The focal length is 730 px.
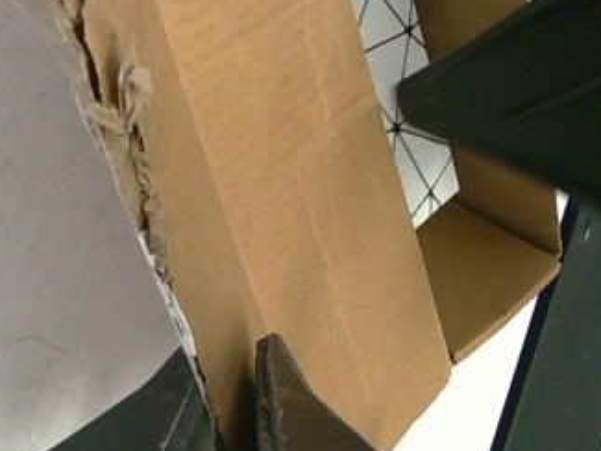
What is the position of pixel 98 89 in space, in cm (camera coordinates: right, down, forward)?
(-3.1, -2.1, 11.1)

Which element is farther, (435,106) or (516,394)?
(516,394)

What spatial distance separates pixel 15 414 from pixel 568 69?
0.19 metres

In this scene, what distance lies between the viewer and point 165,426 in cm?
9.1

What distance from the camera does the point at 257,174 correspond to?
178mm

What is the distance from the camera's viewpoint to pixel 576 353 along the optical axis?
1.576 ft

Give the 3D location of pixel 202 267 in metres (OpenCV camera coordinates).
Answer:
(-0.017, 0.007, 0.127)

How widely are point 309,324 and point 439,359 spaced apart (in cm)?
7.1

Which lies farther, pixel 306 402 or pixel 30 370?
pixel 30 370

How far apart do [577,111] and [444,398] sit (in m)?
0.23

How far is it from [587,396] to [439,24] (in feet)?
1.01

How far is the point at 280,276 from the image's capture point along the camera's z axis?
18.6cm

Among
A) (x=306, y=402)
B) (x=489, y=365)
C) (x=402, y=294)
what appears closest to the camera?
(x=306, y=402)

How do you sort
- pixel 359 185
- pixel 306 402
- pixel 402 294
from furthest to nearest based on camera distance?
pixel 402 294 > pixel 359 185 > pixel 306 402

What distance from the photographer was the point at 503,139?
0.20m

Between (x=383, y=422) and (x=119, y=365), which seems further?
(x=119, y=365)

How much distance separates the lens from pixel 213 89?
16.4 centimetres

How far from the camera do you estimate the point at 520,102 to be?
19.2 cm

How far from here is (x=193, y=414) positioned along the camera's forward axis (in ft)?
0.33

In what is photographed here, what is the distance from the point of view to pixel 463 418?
0.40 meters

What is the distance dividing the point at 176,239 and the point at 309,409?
0.04 meters

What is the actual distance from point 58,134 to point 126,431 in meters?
0.15

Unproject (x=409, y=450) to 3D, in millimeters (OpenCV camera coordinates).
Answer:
(55, 114, 366)
